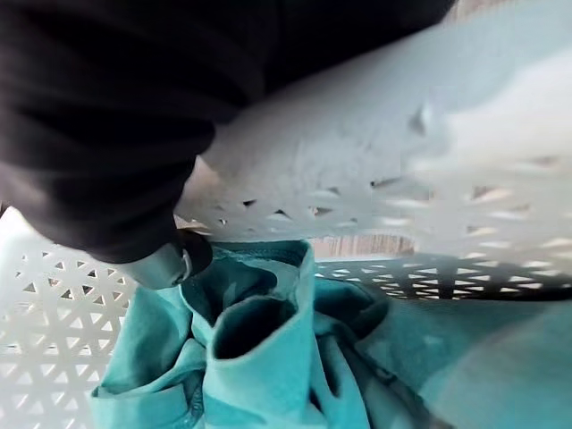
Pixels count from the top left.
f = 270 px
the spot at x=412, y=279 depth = 12.1 cm
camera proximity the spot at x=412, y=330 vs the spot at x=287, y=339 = the spot at x=287, y=339
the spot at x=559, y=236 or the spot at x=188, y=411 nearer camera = the spot at x=559, y=236
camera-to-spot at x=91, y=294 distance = 18.3 cm
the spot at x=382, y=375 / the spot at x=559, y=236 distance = 8.7 cm
